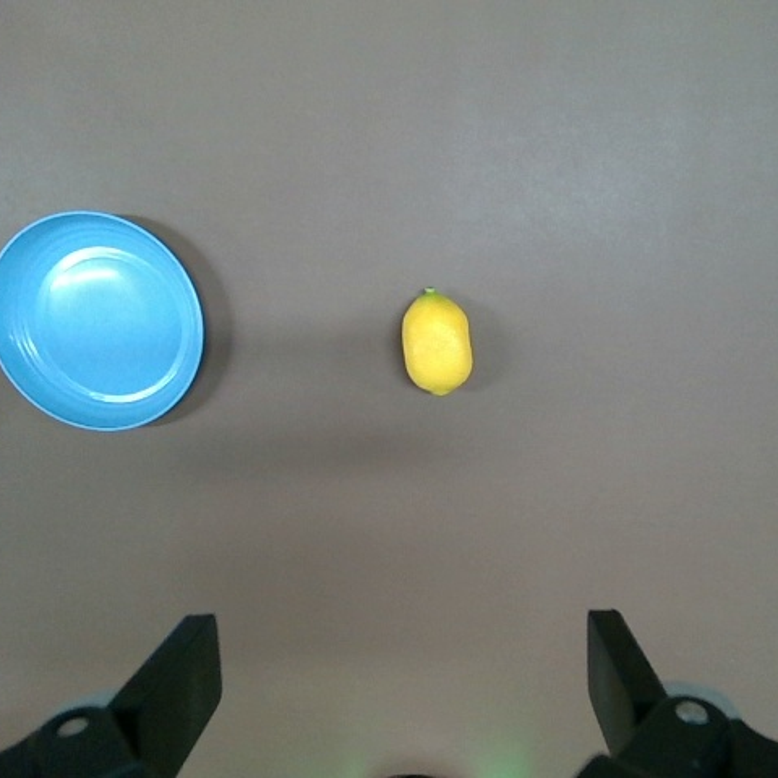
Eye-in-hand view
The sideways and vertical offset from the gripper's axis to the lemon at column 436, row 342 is one centimetre right and six centimetres up.
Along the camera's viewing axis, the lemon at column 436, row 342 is fifty-two centimetres out.
